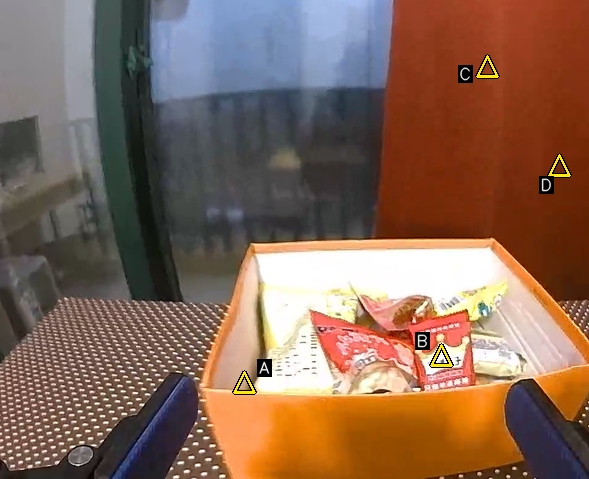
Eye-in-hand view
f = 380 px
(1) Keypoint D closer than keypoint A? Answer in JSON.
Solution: {"answer": false}
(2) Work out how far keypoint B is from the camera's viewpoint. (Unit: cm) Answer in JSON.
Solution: {"answer_cm": 31.6}
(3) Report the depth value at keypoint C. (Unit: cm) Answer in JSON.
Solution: {"answer_cm": 34.8}
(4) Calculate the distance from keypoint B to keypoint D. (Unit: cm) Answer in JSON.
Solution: {"answer_cm": 28.9}
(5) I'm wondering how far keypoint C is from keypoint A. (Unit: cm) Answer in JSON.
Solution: {"answer_cm": 41.1}
